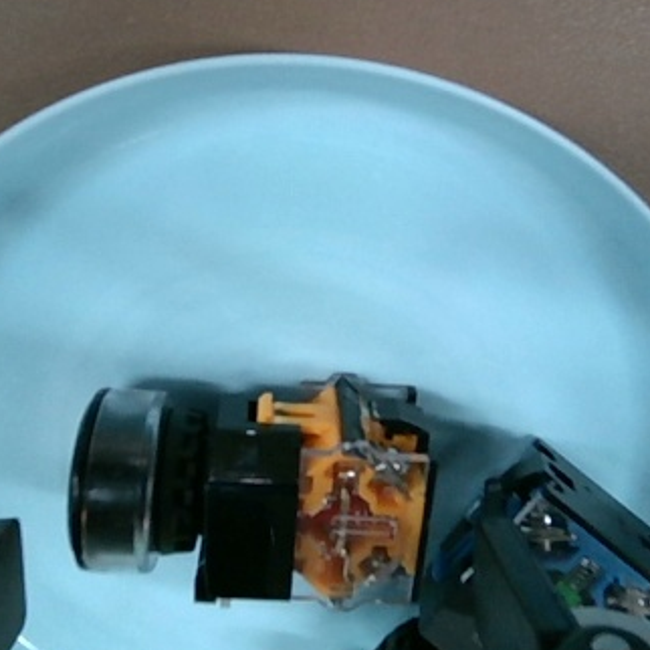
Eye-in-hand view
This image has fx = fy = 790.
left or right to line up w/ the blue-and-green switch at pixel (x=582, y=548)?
right
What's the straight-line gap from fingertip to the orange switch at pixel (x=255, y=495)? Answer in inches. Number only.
1.0
